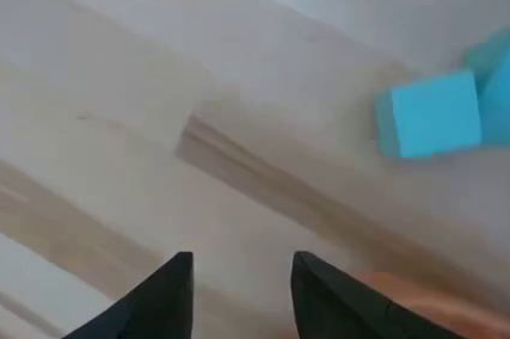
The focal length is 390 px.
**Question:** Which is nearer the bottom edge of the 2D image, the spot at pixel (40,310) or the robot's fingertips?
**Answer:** the spot at pixel (40,310)

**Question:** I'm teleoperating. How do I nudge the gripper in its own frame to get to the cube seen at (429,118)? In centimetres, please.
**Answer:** right 7.5 centimetres, up 3.5 centimetres, forward 5.6 centimetres

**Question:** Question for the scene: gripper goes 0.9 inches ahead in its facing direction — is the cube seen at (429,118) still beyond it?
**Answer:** yes

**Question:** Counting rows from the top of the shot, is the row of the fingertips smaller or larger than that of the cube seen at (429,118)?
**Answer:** larger

